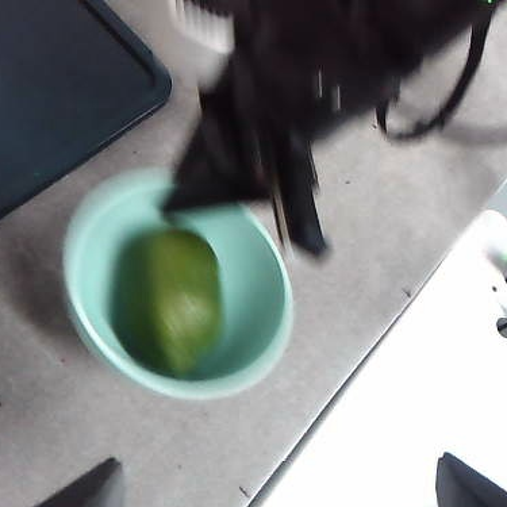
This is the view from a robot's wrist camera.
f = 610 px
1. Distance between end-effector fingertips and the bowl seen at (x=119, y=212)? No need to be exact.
26 centimetres.
